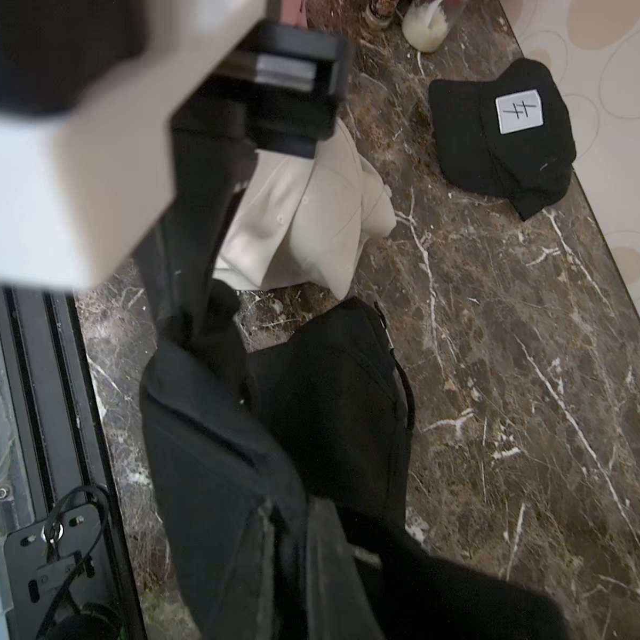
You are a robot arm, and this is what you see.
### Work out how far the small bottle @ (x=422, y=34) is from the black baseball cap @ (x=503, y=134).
Around 18 cm.

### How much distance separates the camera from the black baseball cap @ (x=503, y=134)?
Close to 47 cm.

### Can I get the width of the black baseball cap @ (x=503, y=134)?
It measures about 17 cm.

